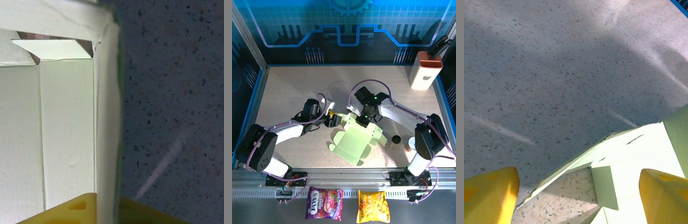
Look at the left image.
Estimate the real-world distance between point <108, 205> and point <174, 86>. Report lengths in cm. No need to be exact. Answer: Looks like 13 cm.
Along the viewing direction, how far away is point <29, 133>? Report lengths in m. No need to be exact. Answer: Roughly 0.18 m from the viewpoint.
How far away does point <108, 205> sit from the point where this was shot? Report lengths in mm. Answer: Roughly 64 mm from the viewpoint.
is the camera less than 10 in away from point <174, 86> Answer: Yes.
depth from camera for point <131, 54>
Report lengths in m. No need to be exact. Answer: Somewhere near 0.17 m.
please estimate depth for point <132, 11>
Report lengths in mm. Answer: 168 mm, roughly.
